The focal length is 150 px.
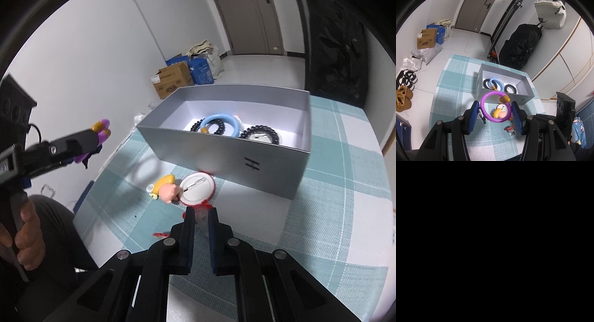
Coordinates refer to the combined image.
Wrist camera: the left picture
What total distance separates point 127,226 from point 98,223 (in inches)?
2.46

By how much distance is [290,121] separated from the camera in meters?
0.155

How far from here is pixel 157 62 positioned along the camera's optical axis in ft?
3.323

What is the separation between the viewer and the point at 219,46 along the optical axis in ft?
5.515

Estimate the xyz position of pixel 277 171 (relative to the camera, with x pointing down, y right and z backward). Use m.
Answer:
(0.000, 0.057, -0.105)

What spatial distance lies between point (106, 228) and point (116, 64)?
1102mm

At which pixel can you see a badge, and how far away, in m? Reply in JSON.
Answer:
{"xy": [197, 190], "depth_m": 0.161}

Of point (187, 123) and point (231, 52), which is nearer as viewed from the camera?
point (187, 123)

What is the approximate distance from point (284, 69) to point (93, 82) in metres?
1.730

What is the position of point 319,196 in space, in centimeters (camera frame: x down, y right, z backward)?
(2.4, 11.3, -11.2)

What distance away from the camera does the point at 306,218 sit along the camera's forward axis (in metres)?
0.107

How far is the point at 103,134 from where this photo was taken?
0.106m

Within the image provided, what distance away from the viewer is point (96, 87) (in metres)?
0.705

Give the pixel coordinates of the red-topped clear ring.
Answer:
[202, 213]

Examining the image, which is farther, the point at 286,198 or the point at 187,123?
the point at 187,123

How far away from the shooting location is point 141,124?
17.4 cm

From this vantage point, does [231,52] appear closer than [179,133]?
No

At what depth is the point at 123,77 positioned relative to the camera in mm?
829

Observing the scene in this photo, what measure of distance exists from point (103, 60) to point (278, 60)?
1933mm
